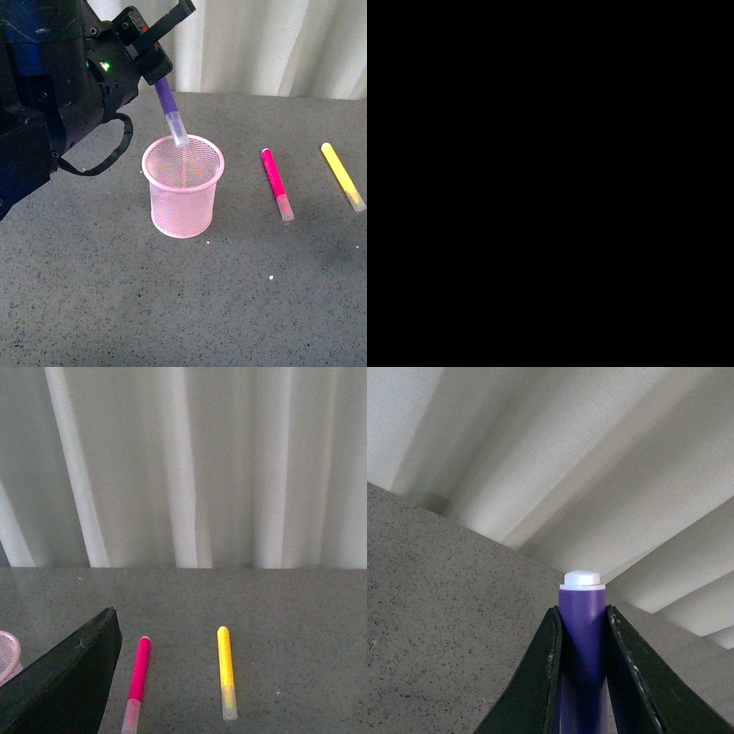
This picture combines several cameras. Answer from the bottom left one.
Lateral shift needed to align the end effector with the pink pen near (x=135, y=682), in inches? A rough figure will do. 5 in left
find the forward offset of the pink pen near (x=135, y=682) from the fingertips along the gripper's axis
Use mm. approx. 210 mm
